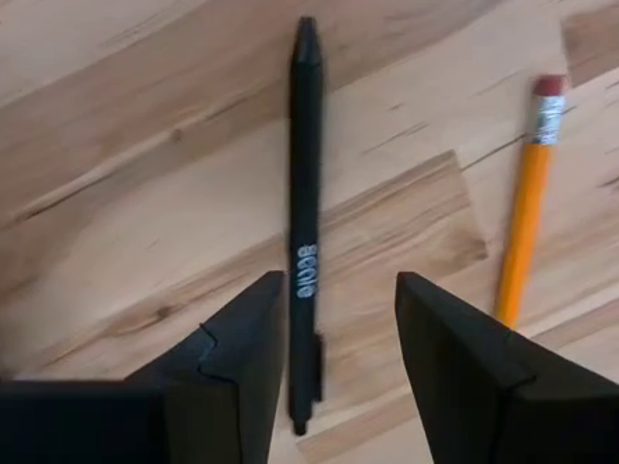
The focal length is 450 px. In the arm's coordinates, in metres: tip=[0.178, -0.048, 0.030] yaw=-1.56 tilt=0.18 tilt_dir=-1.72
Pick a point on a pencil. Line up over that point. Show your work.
Pencil: pixel (548, 87)
Where the gripper would land: (321, 241)
Error right in the image ≈ 0.065 m
Error up in the image ≈ 0.045 m
Image right, in the arm's axes = (cos(yaw), sin(yaw)) = (cos(-1.56), sin(-1.56)) = (0.011, -1.000)
Image up, in the arm's axes = (-sin(yaw), cos(yaw)) = (1.000, 0.011)
Move = error right × image right + error up × image up = 0.065 × (0.011, -1.000) + 0.045 × (1.000, 0.011) = (0.046, -0.065) m
Goal = tip + move = (0.178, -0.048) + (0.046, -0.065) = (0.224, -0.113) m
Length of the move = √(0.046² + (-0.065)²) = 0.080 m
Lined up to begin with (within 0.02 m)? 0.080 ≥ 0.02, so no
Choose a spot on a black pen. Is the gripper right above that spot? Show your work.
Black pen: pixel (307, 64)
Where the gripper would land: (321, 241)
Error right in the image ≈ -0.004 m
Error up in the image ≈ 0.052 m
Image right, in the arm's axes = (cos(yaw), sin(yaw)) = (cos(-1.56), sin(-1.56)) = (0.011, -1.000)
Image up, in the arm's axes = (-sin(yaw), cos(yaw)) = (1.000, 0.011)
Move = error right × image right + error up × image up = -0.004 × (0.011, -1.000) + 0.052 × (1.000, 0.011) = (0.052, 0.005) m
Goal = tip + move = (0.178, -0.048) + (0.052, 0.005) = (0.230, -0.043) m
Length of the move = √(0.052² + 0.005²) = 0.052 m
Lined up (within 0.02 m)? 0.052 ≥ 0.02, so no
